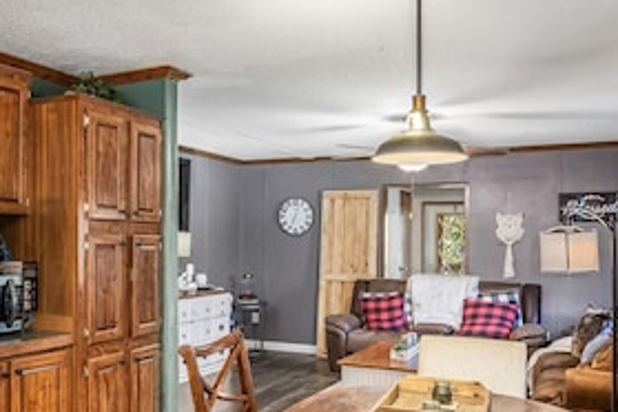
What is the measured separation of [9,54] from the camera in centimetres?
370

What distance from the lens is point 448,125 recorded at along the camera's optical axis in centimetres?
628

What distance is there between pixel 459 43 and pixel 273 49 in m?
0.94

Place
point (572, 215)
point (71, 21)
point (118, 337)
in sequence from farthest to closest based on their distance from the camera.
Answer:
point (572, 215) → point (118, 337) → point (71, 21)

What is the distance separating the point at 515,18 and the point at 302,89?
170 cm

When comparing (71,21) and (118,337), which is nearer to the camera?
(71,21)

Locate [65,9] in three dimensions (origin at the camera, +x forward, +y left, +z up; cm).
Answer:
(305, 107, 85)

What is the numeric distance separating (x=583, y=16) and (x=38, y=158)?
2714 millimetres

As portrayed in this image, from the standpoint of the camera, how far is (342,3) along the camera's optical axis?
10.4ft

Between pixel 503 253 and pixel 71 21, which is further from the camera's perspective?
pixel 503 253

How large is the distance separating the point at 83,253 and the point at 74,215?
20cm

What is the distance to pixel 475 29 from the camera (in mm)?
3597

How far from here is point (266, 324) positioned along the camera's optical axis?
880 centimetres

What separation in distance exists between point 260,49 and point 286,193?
5083 millimetres

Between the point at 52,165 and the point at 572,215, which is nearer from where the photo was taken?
the point at 52,165

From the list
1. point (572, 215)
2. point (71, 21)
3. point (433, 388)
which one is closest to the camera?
point (433, 388)

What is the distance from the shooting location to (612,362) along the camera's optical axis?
4305mm

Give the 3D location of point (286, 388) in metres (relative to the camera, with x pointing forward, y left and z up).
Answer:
(6.60, 0.23, -1.72)

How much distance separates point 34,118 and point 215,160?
15.6ft

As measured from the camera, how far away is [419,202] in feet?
32.3

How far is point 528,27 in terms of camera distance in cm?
360

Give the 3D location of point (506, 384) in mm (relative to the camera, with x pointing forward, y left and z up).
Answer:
(3244, -849, -794)

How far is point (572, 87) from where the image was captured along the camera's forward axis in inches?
196
